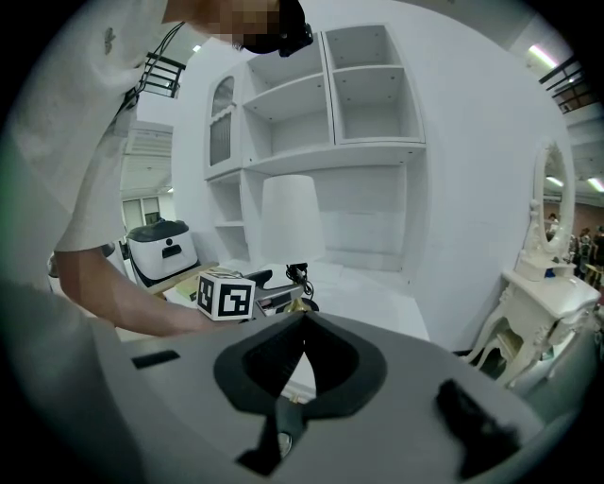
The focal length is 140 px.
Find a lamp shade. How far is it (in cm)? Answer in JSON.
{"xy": [289, 218], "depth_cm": 27.5}
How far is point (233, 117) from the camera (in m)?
0.516
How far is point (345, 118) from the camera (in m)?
0.559
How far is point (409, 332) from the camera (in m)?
0.303
